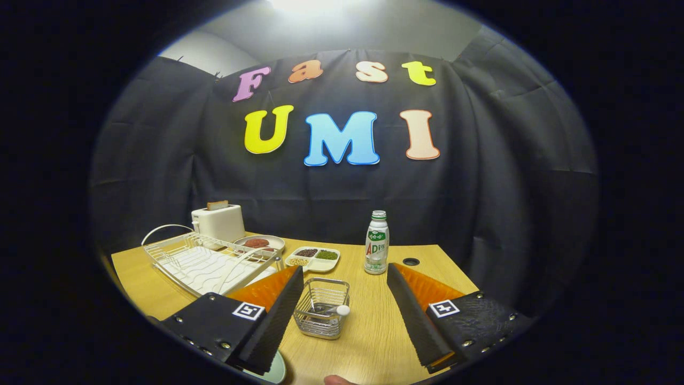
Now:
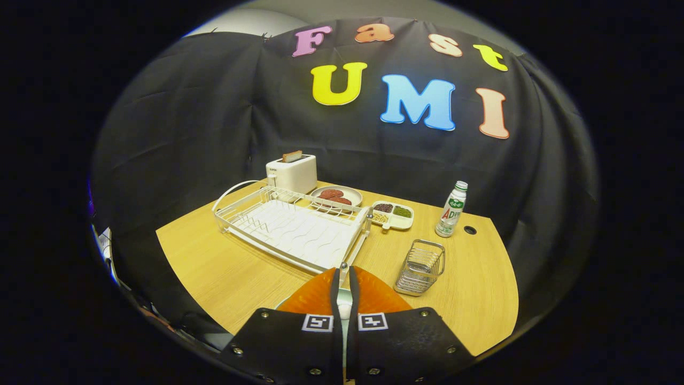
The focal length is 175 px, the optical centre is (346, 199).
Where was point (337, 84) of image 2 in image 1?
[266, 130]
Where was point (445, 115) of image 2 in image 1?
[368, 148]
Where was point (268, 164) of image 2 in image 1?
[193, 212]
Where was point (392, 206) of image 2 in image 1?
[317, 251]
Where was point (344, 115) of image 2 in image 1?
[271, 163]
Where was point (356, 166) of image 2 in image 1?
[284, 213]
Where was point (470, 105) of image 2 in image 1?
[395, 131]
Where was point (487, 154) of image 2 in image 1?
[418, 179]
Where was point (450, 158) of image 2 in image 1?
[379, 192]
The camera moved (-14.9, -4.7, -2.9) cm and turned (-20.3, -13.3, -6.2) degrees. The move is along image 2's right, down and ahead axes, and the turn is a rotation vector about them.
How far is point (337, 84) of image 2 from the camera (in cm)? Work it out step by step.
In image 1: (266, 130)
Lens distortion: too large to triangulate
Depth: about 68.1 cm
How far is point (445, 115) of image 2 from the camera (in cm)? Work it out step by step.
In image 1: (368, 148)
Lens distortion: too large to triangulate
Depth: about 60.1 cm
